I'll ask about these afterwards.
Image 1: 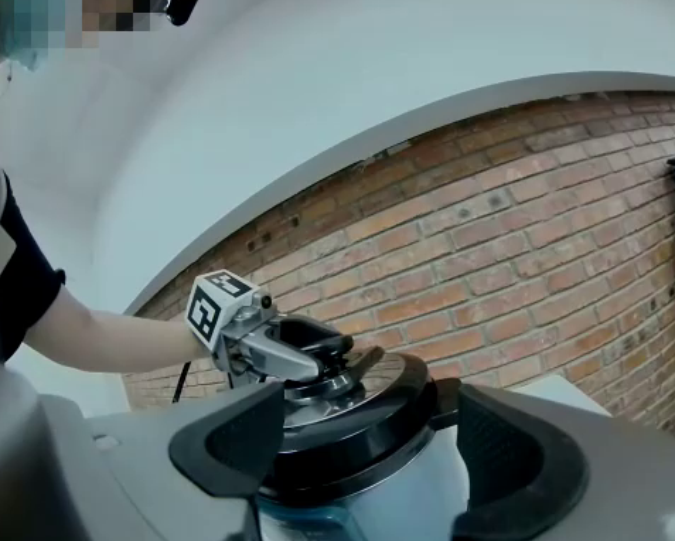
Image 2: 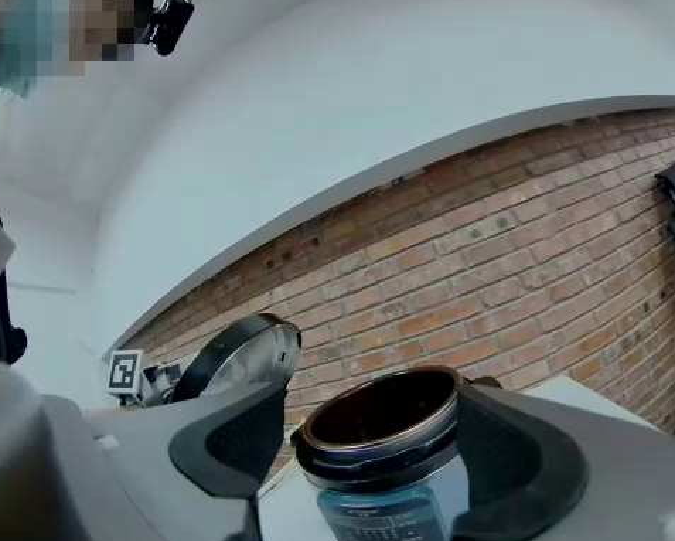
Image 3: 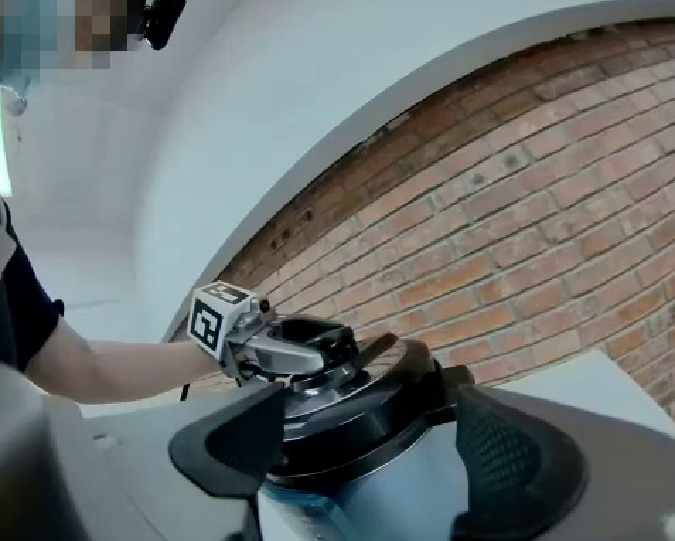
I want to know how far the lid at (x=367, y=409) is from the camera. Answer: 14.2 centimeters.
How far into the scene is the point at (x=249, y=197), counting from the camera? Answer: 61.0 centimeters.
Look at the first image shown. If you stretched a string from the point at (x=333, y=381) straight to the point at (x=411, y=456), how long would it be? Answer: 10.6 centimeters.
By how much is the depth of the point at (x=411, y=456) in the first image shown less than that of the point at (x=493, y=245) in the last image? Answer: 25.3 centimeters.
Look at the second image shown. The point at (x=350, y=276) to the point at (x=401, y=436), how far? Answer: 49.5 centimeters.
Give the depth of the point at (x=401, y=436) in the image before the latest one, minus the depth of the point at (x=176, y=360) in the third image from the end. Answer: -7.9 centimeters.
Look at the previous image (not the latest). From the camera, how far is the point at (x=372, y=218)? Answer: 62.5 centimeters.
